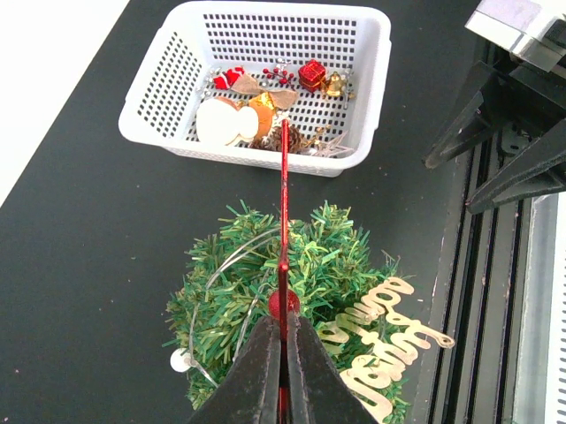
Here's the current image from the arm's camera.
Camera distance of point (345,115)? (in m)
0.552
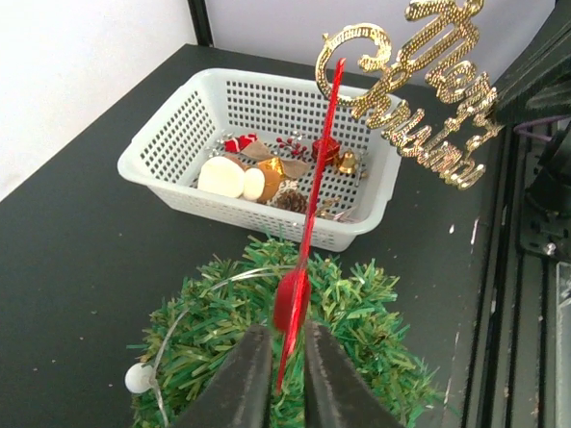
Camera distance of point (54,293)? (in m)
0.496
